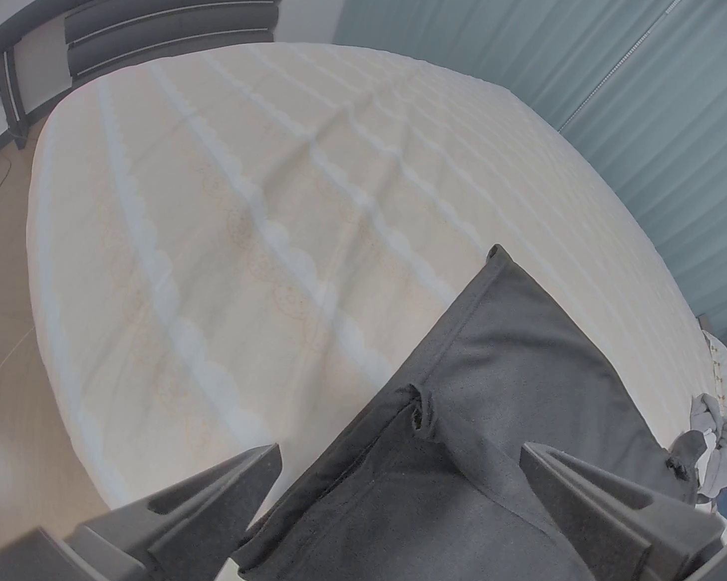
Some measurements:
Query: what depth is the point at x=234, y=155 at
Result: 19.6 cm
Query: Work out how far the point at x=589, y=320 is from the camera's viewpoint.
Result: 22.9 cm
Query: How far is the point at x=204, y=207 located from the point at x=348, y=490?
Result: 19.1 cm
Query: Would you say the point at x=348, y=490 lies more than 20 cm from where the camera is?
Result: nope
